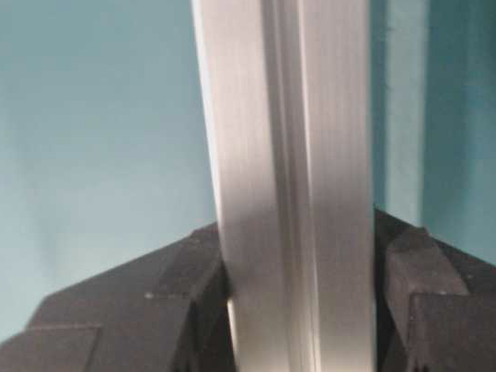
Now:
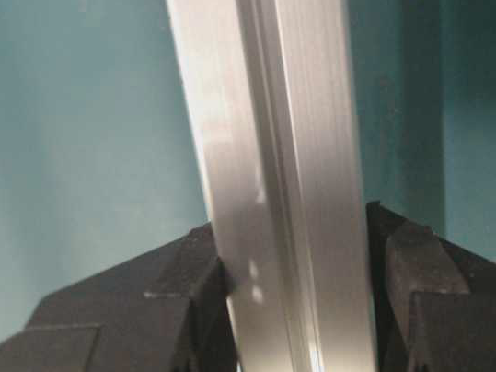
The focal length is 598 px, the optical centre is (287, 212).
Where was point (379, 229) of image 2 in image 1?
on the gripper
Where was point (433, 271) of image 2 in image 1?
on the gripper
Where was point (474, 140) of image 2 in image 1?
out of view
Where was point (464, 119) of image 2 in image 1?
out of view
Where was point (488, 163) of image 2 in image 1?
out of view
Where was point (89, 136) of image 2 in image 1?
hidden
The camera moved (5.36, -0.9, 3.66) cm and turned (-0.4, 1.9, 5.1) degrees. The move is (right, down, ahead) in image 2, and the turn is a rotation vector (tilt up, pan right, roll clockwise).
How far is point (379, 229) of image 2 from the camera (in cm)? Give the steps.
In image 1: it moves with the camera, so can't triangulate
Depth by eye ~ 12.2 cm
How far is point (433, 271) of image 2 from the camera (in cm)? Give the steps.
In image 1: it moves with the camera, so can't triangulate
Depth by eye ~ 9.9 cm
